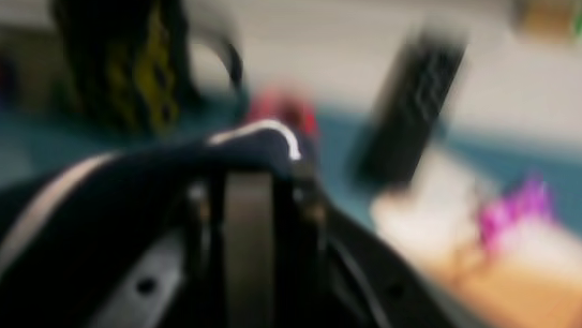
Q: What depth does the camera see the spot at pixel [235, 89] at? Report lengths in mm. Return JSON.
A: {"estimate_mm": 440}
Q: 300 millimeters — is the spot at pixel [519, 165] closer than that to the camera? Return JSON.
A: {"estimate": false}
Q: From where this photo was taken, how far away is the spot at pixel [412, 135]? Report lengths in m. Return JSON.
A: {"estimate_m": 0.432}
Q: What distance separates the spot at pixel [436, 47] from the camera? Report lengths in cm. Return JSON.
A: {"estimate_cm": 49.1}
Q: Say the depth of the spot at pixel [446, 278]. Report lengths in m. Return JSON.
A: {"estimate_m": 0.369}
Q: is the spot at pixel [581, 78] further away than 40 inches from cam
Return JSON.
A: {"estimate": false}
